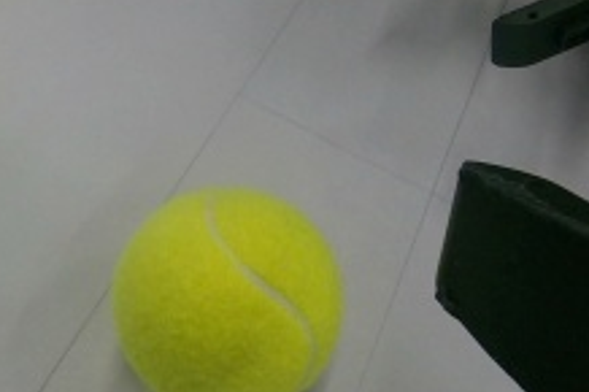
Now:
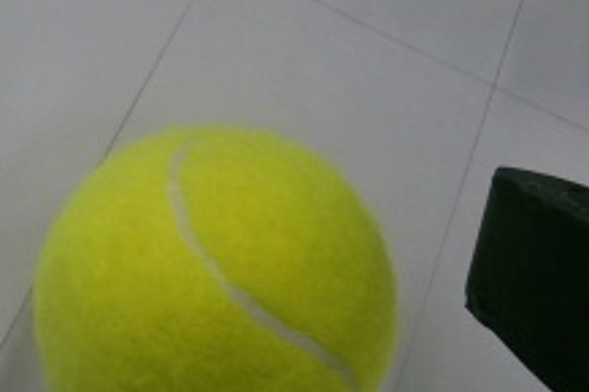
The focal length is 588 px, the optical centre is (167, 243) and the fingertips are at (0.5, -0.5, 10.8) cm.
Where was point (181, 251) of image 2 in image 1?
[211, 243]
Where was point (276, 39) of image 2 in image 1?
[276, 152]
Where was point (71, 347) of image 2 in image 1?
[140, 301]
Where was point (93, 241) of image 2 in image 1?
[158, 239]
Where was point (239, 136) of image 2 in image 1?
[247, 190]
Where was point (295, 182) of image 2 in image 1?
[280, 214]
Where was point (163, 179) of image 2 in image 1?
[202, 208]
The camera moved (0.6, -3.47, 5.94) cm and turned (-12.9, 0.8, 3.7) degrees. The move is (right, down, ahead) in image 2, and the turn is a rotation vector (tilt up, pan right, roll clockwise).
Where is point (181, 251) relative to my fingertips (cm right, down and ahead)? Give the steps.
Same point in image 1: (211, 243)
Lens distortion: small
Corrected for the turn = (211, 243) rotated by (12.9, -0.8, -3.7) degrees = (199, 106)
Parallax in y = 106 − 251 = -145 px
Pixels from centre = 106 − 243 = -137 px
Depth = (focal length × move down − pixels from centre × move ahead) / parallax = (588 × (-3.47) − (-137) × 5.94) / (-145) = (-2040.36 − (-813.78)) / (-145) = -1226.58 / (-145) = 8.5 cm
Right of the camera = (x − centre x) × depth / focal length = (181 − 167) × 8.5 / 588 = 0.2 cm
Down from the camera = (y − centre y) × depth / focal length = (251 − 243) × 8.5 / 588 = 0.1 cm
From the fingertips = (right, down, depth) − fingertips = (0.2, 0.1, 8.5) − (0.5, -0.5, 10.8) = (-0.3, 0.6, -2.3) cm
Would closing now pinch that exact spot? yes
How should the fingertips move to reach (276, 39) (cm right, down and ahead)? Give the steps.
Same point in image 1: (276, 152)
Lens distortion: small
Corrected for the turn = (276, 152) rotated by (12.9, -0.8, -3.7) degrees = (263, 2)
Parallax in y = 2 − 39 = -37 px
Pixels from centre = 2 − 243 = -241 px
Depth = (focal length × move down − pixels from centre × move ahead) / parallax = (588 × (-3.47) − (-241) × 5.94) / (-37) = (-2040.36 − (-1431.54)) / (-37) = -608.82 / (-37) = 16.5 cm
Right of the camera = (x − centre x) × depth / focal length = (276 − 167) × 16.5 / 588 = 3.1 cm
Down from the camera = (y − centre y) × depth / focal length = (39 − 243) × 16.5 / 588 = -5.7 cm
From the fingertips = (right, down, depth) − fingertips = (3.1, -5.7, 16.5) − (0.5, -0.5, 10.8) = (2.6, -5.2, 5.7) cm
Would closing now pinch that exact spot? no
